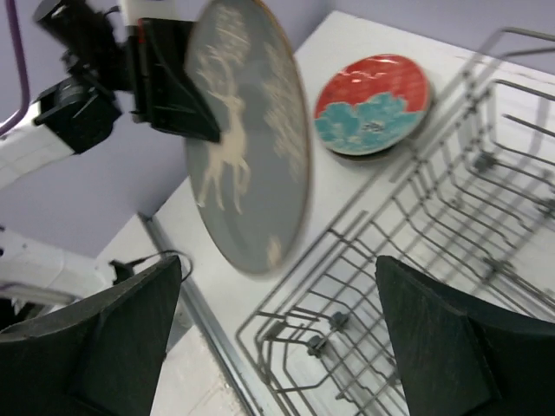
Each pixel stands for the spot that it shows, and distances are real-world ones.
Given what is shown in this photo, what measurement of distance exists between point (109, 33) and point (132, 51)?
0.063 m

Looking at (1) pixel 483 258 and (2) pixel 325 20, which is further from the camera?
(2) pixel 325 20

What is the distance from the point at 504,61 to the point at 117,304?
69.3 cm

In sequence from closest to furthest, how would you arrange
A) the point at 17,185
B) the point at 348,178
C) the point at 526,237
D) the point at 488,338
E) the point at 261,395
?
the point at 488,338 < the point at 526,237 < the point at 261,395 < the point at 348,178 < the point at 17,185

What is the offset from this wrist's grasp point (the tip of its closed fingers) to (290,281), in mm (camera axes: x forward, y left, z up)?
(462, -17, -103)

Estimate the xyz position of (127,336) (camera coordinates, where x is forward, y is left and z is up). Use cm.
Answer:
(9.6, 4.4, -3.6)

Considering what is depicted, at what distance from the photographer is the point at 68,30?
32.3 cm

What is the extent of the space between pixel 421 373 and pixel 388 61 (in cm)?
64.3

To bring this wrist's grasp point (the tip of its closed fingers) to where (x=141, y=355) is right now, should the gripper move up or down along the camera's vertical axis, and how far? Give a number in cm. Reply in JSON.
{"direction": "down", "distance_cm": 2.2}

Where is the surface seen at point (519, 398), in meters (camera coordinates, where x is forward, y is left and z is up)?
(0.063, -0.044, -0.035)

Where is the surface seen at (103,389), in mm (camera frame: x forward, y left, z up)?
(84, 44, -44)

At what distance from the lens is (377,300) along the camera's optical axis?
0.513 meters

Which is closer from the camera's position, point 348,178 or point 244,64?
point 244,64

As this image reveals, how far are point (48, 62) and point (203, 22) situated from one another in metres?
0.533

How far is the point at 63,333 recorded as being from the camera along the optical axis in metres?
0.070

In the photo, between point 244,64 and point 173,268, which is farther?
point 244,64

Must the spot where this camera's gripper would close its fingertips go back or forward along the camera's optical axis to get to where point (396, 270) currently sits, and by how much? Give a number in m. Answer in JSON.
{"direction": "back", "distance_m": 0.025}

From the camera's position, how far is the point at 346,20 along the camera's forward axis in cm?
80.6

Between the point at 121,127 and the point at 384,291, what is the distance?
779 millimetres

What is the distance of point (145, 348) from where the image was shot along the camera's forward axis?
0.109m

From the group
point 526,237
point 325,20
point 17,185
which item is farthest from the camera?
point 325,20

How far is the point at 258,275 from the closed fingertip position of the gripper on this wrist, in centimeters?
12.5

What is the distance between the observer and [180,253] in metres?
0.776

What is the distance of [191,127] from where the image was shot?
322mm

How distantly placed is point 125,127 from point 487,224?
740 mm

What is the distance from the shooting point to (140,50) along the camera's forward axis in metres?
0.309

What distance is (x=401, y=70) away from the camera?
613mm
